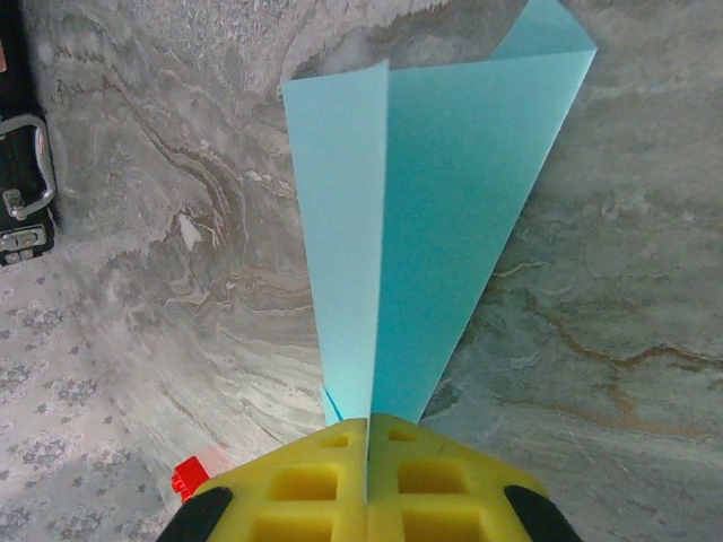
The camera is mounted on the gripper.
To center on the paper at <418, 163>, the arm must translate right.
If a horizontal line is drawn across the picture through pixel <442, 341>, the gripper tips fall below it.
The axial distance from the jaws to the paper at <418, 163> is 0.03 m.
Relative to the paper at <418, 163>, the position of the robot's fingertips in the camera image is lower.
